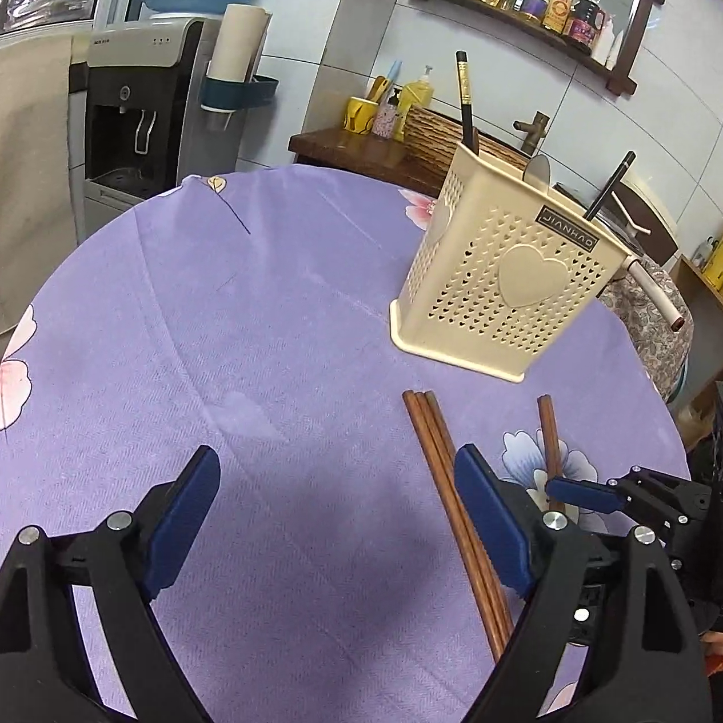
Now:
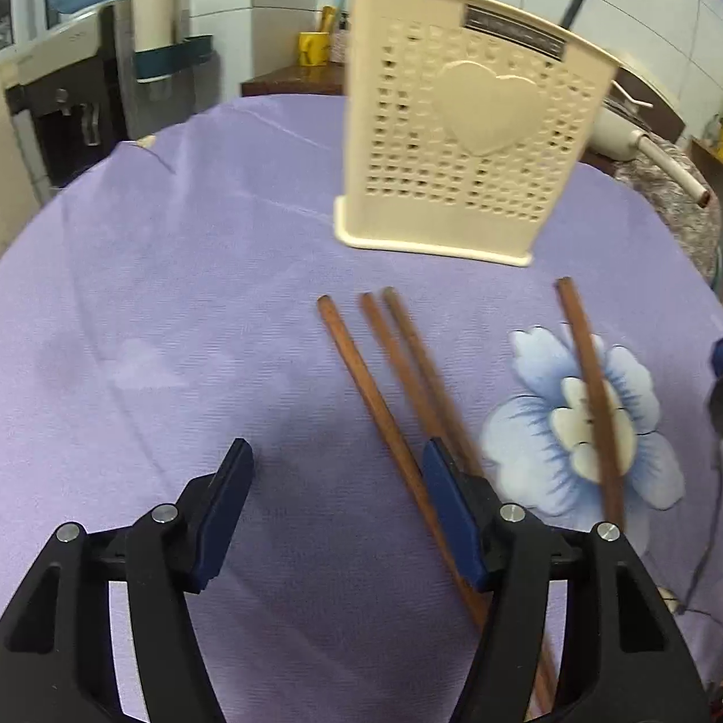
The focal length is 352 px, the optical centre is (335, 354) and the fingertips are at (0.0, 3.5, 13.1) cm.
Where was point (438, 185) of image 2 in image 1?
[477, 320]
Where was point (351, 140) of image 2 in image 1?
[429, 278]
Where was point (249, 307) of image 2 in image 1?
[330, 386]
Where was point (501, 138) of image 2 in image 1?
[530, 298]
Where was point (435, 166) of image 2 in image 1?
[480, 308]
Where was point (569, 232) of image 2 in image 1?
[556, 357]
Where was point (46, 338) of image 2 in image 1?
[139, 364]
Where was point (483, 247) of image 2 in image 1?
[493, 365]
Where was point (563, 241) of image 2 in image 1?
[550, 364]
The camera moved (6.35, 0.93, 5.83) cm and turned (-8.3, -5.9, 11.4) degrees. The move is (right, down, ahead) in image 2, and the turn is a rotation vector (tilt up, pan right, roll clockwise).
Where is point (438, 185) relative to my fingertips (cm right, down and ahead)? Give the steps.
In image 1: (477, 320)
Lens distortion: significant, but it mostly cancels in the depth
Corrected for the turn = (477, 320) rotated by (8.3, 5.9, -11.4) degrees = (511, 231)
Shift in x = 511 - 438 = 73 px
Pixels from centre = 511 - 335 = 176 px
Depth = (focal length * move right - pixels from centre * move ahead) / shift = (352 * 6.35 - 176 * 5.83) / 73 = (2235.2 - 1026.08) / 73 = 1209.12 / 73 = 16.6 cm
Right of the camera ~ 5.5 cm
Down from the camera ~ -9.0 cm
Offset = (right, down, depth) - fingertips = (5.5, -9.0, 16.6) - (0.0, 3.5, 13.1) = (5.5, -12.5, 3.5) cm
If I closed now, would that point be between the fingertips? no
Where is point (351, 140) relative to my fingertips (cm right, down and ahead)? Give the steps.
In image 1: (429, 278)
Lens distortion: significant, but it mostly cancels in the depth
Corrected for the turn = (429, 278) rotated by (8.3, 5.9, -11.4) degrees = (451, 197)
Shift in x = 451 - 351 = 100 px
Pixels from centre = 451 - 335 = 116 px
Depth = (focal length * move right - pixels from centre * move ahead) / shift = (352 * 6.35 - 116 * 5.83) / 100 = (2235.2 - 676.28) / 100 = 1558.92 / 100 = 15.6 cm
Right of the camera ~ 0.8 cm
Down from the camera ~ -10.9 cm
Offset = (right, down, depth) - fingertips = (0.8, -10.9, 15.6) - (0.0, 3.5, 13.1) = (0.8, -14.4, 2.5) cm
If I closed now, would that point be between the fingertips? no
